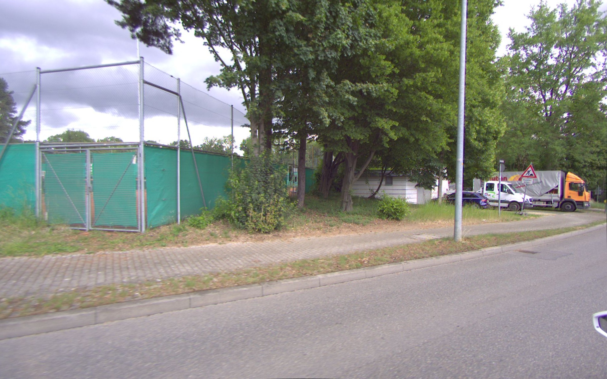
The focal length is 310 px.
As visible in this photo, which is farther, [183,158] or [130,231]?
[183,158]

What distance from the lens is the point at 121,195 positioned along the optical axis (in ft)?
24.7

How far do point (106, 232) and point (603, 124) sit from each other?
35.6 meters

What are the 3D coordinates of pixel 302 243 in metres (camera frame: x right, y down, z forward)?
(-0.08, 1.19, 7.35)

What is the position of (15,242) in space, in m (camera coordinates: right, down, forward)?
(-5.59, 0.93, 5.99)

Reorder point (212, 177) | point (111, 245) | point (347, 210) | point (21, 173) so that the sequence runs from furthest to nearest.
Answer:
point (347, 210) > point (212, 177) > point (21, 173) > point (111, 245)

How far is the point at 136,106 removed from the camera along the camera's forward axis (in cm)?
726

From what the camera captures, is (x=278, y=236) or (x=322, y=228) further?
(x=322, y=228)

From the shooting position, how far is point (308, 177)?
76.6 ft

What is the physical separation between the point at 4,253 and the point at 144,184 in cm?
286

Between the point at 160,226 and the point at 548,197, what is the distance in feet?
108

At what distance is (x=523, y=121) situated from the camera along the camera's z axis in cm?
2988

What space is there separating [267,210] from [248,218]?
0.57 metres

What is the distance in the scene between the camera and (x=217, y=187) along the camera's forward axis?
11.2 metres

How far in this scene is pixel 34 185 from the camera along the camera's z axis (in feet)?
26.3

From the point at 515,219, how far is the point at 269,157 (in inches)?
516

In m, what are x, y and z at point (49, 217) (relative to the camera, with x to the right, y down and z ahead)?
(-6.47, 0.61, 7.86)

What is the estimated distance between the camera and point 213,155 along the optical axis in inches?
431

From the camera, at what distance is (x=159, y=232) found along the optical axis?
694 cm

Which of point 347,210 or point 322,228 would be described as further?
point 347,210

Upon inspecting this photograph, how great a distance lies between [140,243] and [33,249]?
1704mm

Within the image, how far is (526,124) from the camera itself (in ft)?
98.1

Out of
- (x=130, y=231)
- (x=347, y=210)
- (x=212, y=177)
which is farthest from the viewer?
(x=347, y=210)
